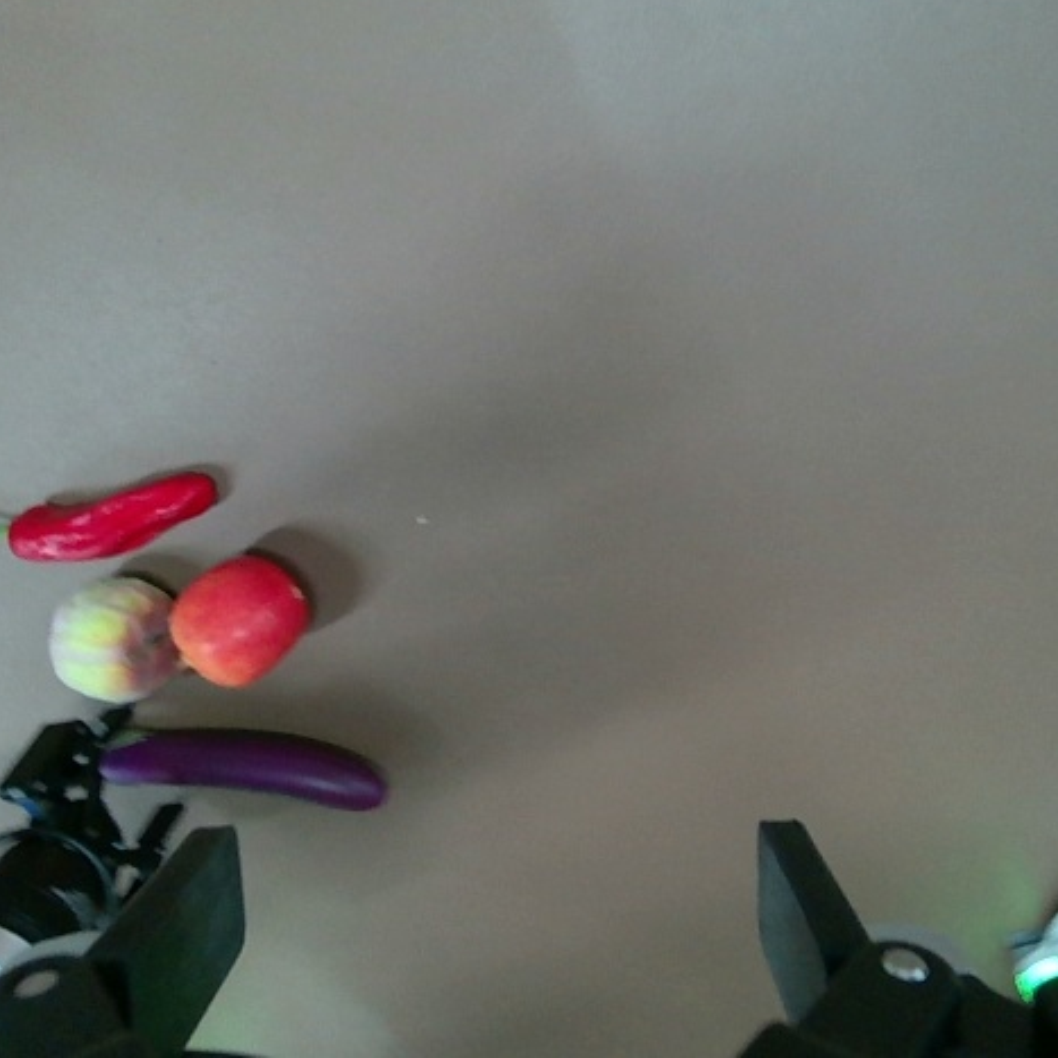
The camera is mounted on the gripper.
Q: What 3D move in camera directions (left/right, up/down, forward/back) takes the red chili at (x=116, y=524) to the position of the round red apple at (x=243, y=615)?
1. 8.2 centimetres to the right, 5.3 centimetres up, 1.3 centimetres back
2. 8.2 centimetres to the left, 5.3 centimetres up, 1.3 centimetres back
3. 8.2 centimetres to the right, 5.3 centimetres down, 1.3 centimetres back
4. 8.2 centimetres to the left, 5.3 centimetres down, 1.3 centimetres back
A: 3
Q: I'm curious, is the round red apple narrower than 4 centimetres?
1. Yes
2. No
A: 2
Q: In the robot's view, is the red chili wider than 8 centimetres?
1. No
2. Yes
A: 1
